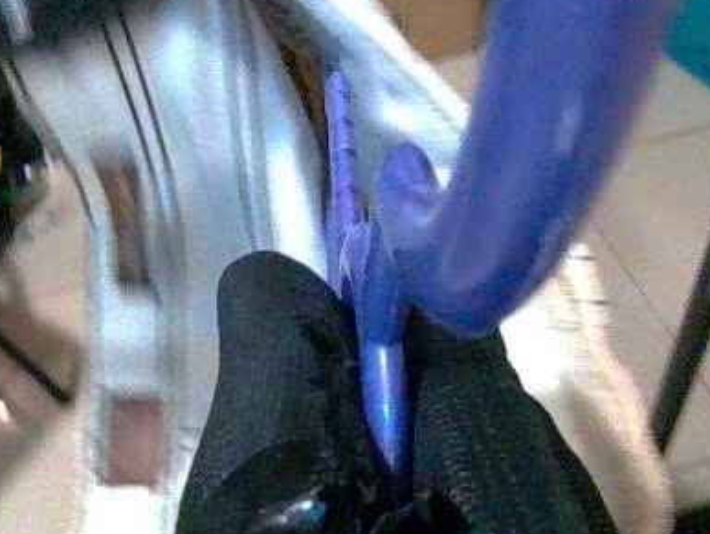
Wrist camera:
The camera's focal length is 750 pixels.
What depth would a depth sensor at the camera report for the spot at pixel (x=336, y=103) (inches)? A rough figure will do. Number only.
5
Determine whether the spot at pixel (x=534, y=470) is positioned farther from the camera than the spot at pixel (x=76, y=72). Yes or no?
No
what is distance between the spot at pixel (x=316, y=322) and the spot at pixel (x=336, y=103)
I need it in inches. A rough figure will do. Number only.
2
